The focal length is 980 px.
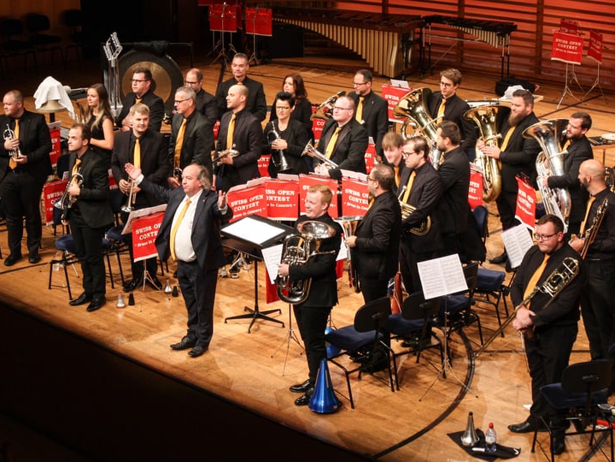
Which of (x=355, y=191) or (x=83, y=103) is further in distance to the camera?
(x=83, y=103)

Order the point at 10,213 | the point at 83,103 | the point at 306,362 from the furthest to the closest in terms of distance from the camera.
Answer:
the point at 83,103 → the point at 10,213 → the point at 306,362

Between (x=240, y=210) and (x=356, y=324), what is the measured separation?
2191 millimetres

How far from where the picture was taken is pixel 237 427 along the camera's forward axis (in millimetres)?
5072

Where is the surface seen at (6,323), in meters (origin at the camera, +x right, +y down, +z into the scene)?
(-1.98, 0.61, 6.56)

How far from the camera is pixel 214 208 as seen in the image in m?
7.46

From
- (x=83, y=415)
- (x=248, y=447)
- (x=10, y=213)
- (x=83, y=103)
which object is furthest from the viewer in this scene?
(x=83, y=103)

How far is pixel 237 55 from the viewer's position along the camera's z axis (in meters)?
10.5

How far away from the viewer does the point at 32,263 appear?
980cm

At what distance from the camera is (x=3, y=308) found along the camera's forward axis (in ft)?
21.3

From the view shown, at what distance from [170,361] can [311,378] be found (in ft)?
4.17

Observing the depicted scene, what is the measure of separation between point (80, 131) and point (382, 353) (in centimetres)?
316

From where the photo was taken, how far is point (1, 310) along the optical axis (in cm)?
654

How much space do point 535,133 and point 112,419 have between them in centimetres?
460

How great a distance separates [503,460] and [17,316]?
3.26 metres

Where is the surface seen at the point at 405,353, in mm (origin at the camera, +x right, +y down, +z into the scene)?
(766, 961, 7684)

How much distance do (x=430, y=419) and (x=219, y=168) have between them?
3.69 m

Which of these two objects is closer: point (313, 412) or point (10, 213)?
point (313, 412)

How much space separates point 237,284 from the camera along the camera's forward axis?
9.23 meters

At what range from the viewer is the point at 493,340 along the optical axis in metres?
7.83

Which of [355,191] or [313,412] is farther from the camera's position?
[355,191]

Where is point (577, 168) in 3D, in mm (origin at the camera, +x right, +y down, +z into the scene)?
(2260, -518, 8148)

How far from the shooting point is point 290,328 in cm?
796
